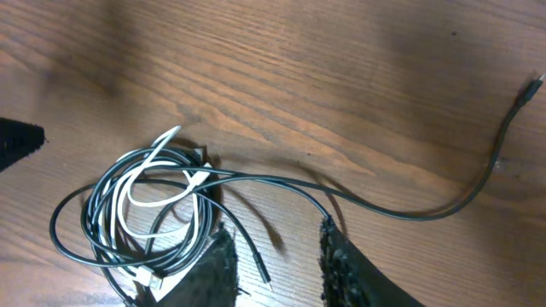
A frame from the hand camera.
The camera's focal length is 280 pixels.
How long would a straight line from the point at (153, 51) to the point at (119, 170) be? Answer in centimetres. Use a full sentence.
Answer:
A straight line from the point at (153, 51) to the point at (119, 170) would be 12.8 cm long.
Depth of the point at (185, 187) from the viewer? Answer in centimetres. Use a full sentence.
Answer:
The range from the camera to the point at (185, 187) is 27.3 cm.
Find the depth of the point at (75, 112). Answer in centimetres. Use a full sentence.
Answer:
The depth of the point at (75, 112) is 28.6 cm.
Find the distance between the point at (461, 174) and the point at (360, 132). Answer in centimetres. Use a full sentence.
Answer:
distance from the point at (461, 174) to the point at (360, 132) is roughly 10.4 cm
